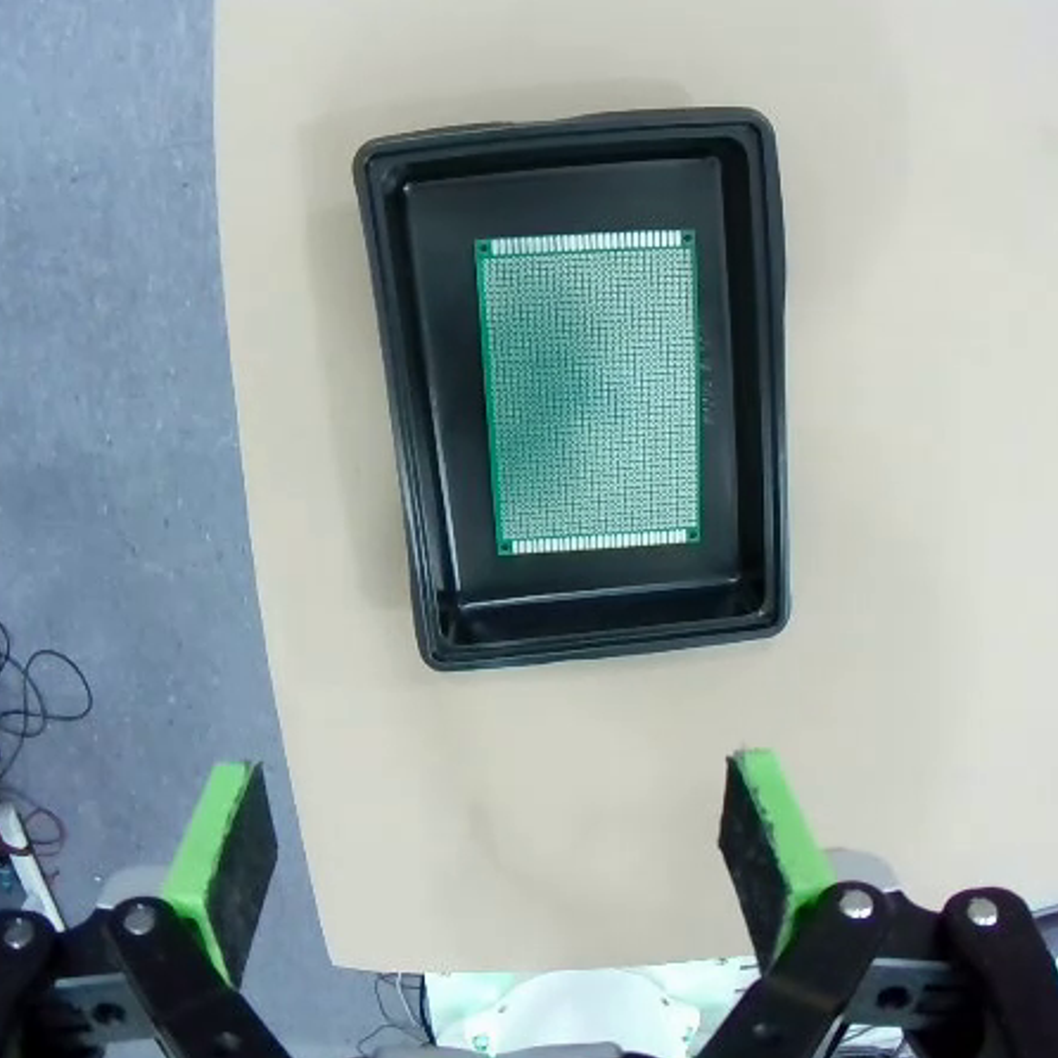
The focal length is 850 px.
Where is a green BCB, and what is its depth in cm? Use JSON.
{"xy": [591, 397], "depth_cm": 31.2}
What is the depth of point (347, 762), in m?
0.368
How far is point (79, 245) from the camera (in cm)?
112.9
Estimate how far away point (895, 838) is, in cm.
38.0
